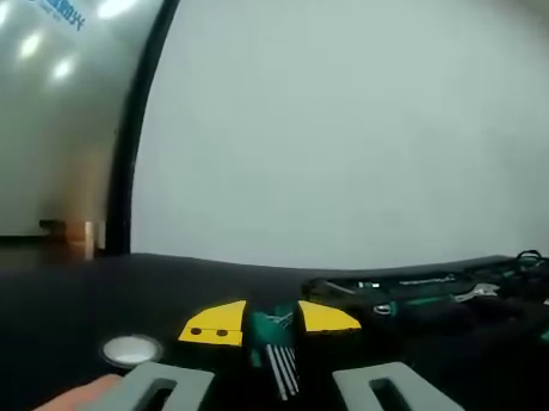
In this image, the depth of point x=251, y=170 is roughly 64.0 cm.
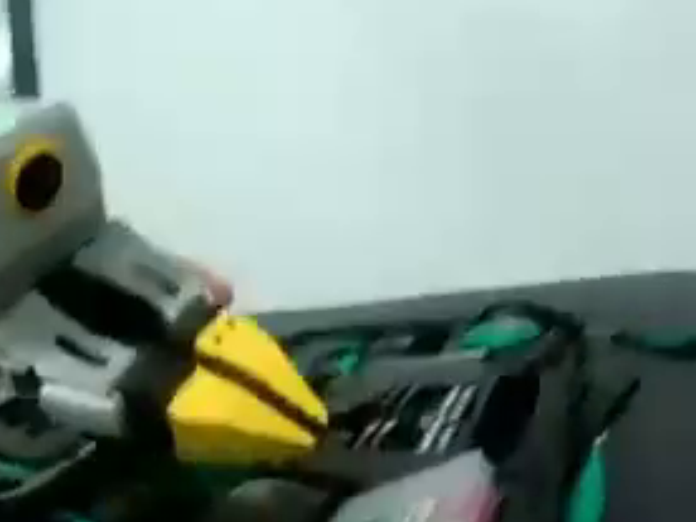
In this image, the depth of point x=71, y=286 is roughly 19.6 cm.
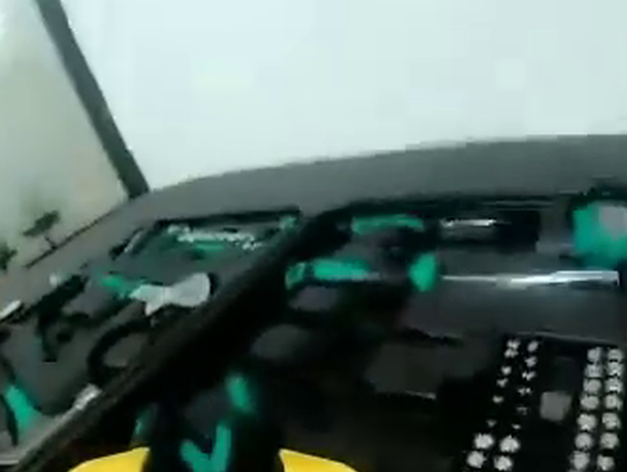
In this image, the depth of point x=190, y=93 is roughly 73.3 cm.
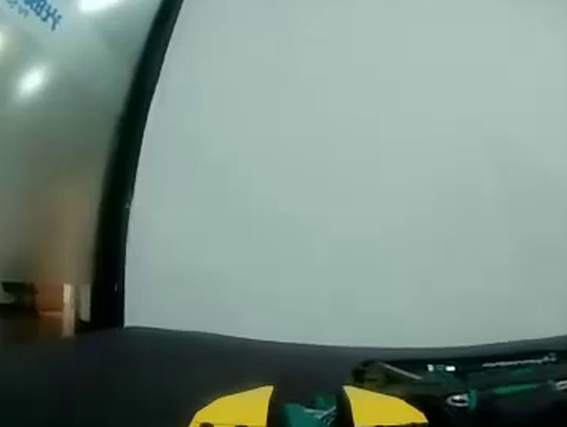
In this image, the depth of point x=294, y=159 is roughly 67.1 cm.
